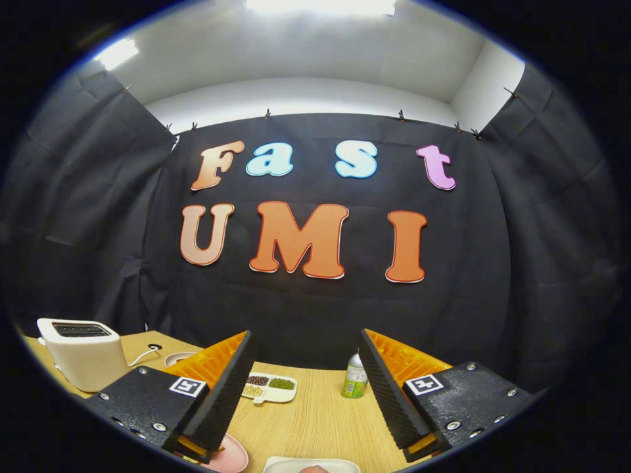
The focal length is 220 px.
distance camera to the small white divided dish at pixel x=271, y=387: 41 cm
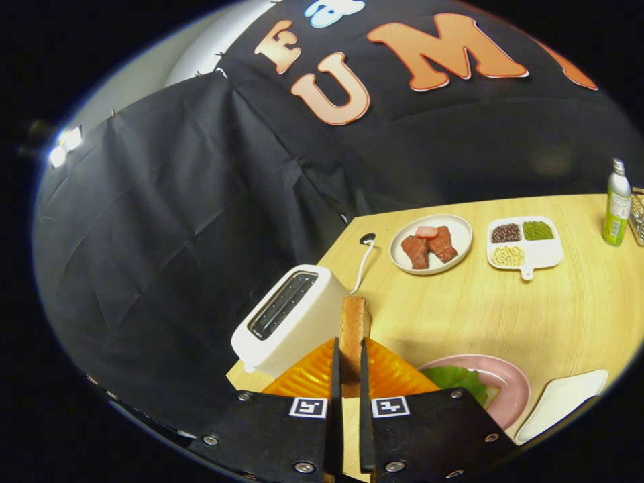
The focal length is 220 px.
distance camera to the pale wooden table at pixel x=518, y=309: 22 cm
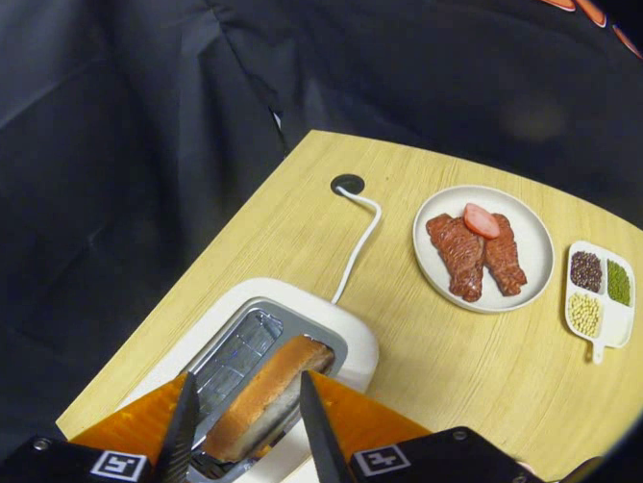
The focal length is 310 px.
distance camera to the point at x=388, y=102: 66 cm
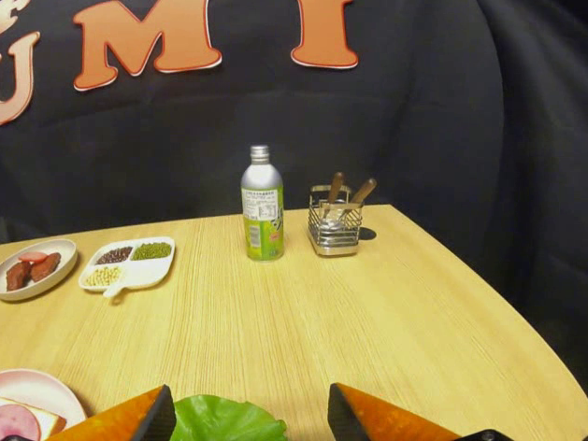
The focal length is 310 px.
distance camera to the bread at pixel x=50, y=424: 14 cm
